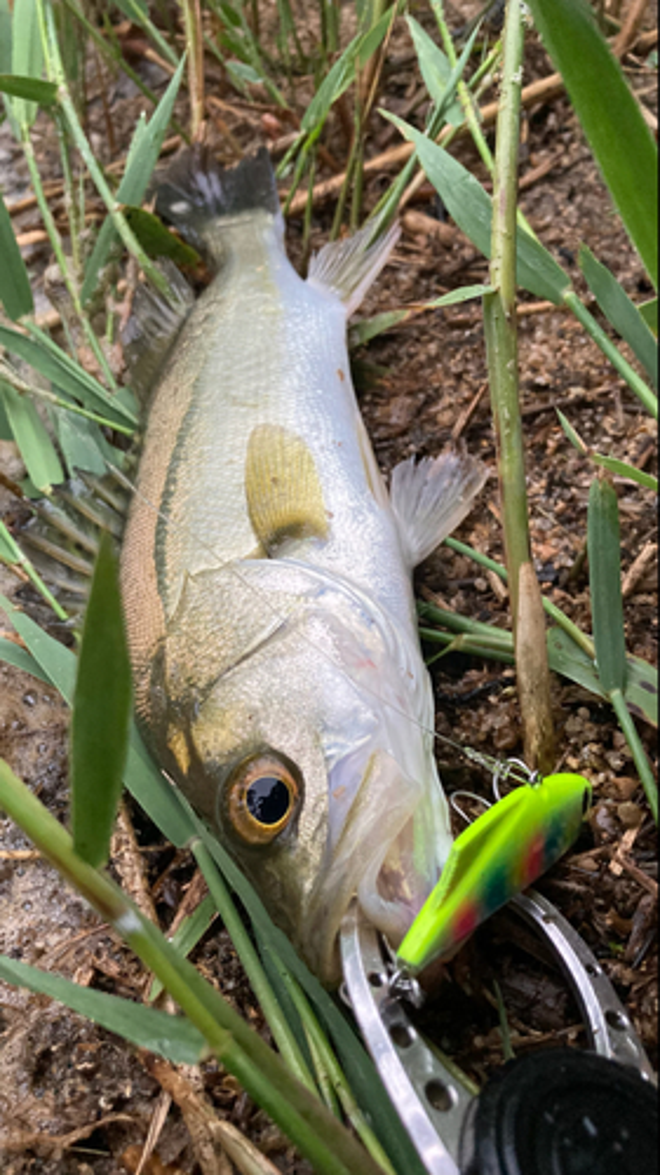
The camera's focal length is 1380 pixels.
the fishing lure at (x=496, y=863) depth estimate (centimetres):
35.7
viewer distance to the green grass blade at (x=99, y=713) (centimetres):
28.9
more remote of the spot at pixel (x=1, y=506) and the spot at pixel (x=447, y=689):
spot at pixel (x=1, y=506)
the fish camera distance (centimetres):
44.8
